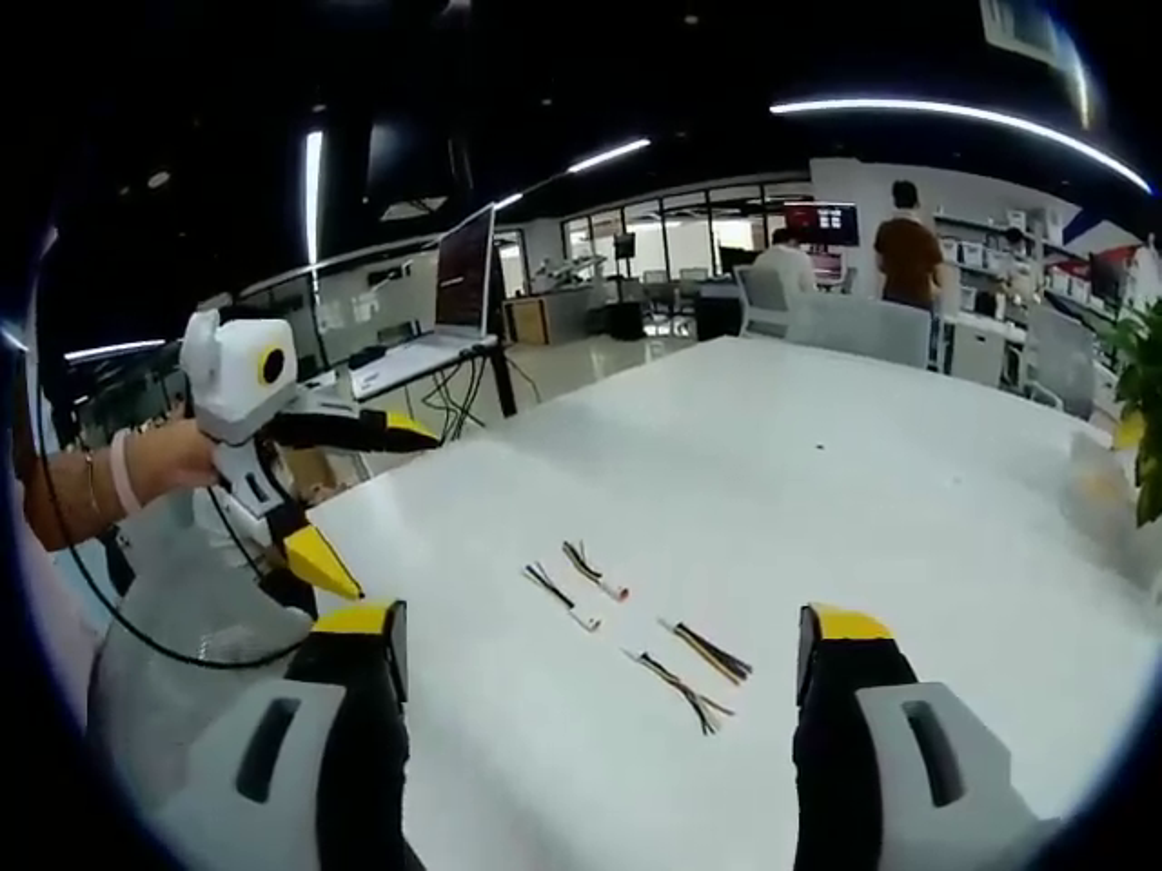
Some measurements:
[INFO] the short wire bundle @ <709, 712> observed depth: 190 millimeters
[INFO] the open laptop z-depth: 665 millimeters
